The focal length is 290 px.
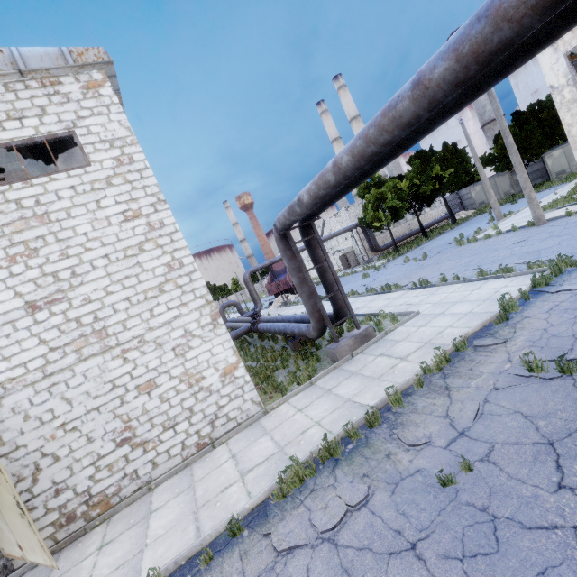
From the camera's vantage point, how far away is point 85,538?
6.48m

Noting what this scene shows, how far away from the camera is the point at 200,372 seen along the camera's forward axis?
8.38 metres

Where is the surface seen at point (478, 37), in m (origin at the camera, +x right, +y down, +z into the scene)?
(2.11, -2.80, 3.21)

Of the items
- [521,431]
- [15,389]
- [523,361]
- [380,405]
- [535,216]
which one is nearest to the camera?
[521,431]

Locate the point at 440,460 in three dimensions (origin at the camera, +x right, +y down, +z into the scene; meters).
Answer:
(2.31, 2.61, 4.39)

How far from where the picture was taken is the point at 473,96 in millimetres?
4477

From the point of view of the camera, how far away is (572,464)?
352 cm

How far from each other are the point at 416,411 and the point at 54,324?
28.5ft

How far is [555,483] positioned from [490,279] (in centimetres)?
938

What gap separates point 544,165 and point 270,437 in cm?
4766

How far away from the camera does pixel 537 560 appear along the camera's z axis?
2.82m

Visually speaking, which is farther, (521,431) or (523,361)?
(523,361)

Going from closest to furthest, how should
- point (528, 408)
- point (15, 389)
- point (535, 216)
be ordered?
point (528, 408), point (15, 389), point (535, 216)

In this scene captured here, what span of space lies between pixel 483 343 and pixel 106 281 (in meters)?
9.67

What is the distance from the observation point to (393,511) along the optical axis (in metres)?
3.94

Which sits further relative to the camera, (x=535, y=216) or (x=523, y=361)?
(x=535, y=216)

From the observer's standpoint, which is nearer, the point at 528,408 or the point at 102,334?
the point at 528,408

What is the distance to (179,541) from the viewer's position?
5.05 meters

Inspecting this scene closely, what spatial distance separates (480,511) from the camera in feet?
11.4

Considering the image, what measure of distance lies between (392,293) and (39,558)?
15615 mm

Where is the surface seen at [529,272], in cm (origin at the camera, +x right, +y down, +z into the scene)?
(829, -54, 992)

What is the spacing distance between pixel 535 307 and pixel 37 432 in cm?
1283

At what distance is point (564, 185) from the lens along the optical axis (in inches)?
1073
